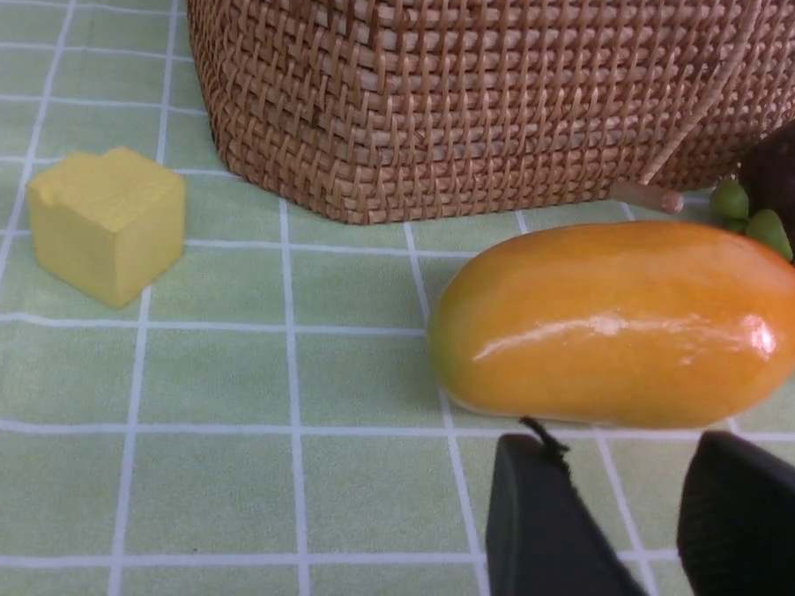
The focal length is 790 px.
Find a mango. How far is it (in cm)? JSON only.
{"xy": [626, 324], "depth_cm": 21.1}
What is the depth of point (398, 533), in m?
0.213
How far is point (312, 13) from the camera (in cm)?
24.7
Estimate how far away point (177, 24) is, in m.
0.387
